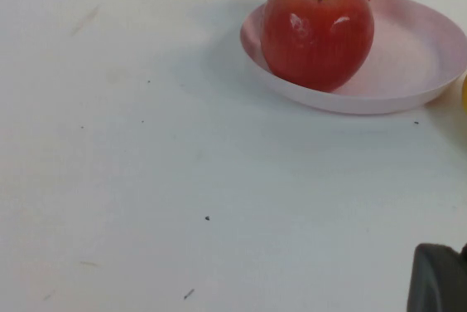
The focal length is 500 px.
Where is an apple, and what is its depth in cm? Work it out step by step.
Position in the image: (317, 25)
Endpoints: (263, 9), (368, 51)
Apparent size = √((368 - 263)² + (51 - 9)²) = 113 px
True size ≈ 7.9 cm
Distance = focal length × true size / apparent size = 500 × 7.9 / 113 = 35.0 cm
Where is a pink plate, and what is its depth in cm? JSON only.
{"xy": [420, 52], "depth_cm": 42.2}
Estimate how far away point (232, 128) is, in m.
0.350
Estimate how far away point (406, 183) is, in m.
0.308
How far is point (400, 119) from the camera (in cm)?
35.7
